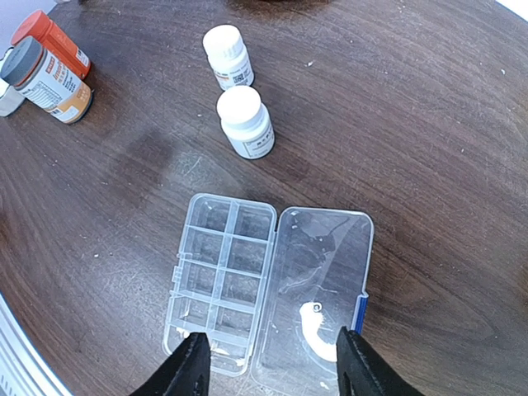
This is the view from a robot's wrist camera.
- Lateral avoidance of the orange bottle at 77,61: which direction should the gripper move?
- Right.
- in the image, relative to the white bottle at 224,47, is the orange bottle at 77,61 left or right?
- Left.
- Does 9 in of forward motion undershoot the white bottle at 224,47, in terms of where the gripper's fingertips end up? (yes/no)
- No.
